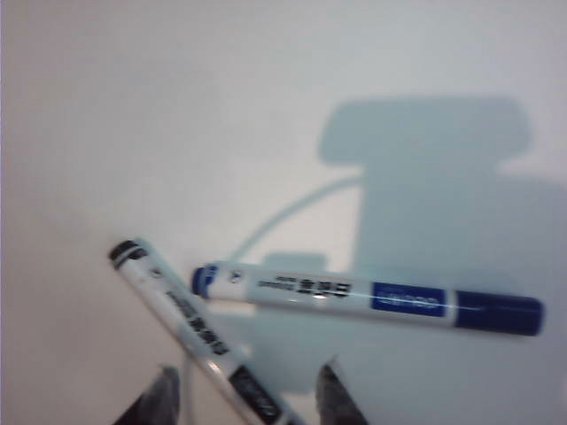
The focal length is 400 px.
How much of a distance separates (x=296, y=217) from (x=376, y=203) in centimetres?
3.7

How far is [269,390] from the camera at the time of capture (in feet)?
0.619

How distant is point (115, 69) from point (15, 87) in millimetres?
61

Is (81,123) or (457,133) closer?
(457,133)

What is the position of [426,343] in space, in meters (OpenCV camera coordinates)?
(0.060, 0.057, 0.175)

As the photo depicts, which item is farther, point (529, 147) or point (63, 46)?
point (63, 46)

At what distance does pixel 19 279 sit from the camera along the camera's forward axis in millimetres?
216

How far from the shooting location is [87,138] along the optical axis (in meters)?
0.208

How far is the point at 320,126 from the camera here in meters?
0.183

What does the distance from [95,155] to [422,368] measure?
187 mm

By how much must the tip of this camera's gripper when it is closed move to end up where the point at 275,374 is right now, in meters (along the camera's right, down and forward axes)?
(0.003, 0.039, 0.092)

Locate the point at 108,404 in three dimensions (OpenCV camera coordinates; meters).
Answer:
(-0.091, 0.098, 0.205)

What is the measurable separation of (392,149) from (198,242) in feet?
0.331

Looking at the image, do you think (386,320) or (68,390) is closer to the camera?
(386,320)

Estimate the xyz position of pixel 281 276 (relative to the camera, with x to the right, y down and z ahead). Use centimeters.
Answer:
(-0.3, 2.9, 17.7)

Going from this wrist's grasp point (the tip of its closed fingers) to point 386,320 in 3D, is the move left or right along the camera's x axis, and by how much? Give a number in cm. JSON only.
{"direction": "right", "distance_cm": 5.2}

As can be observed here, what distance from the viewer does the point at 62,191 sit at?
21.1cm

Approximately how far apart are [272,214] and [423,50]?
0.317 feet

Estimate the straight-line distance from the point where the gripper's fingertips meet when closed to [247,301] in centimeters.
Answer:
8.4

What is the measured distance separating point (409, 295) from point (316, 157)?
0.072 metres

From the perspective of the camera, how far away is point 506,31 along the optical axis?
6.52 inches

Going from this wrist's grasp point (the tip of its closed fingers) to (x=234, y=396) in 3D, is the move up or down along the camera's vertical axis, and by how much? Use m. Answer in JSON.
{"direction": "down", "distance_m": 0.045}

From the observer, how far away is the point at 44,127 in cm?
21.3

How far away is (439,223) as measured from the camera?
6.80 inches

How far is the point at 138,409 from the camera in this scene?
3.11 inches
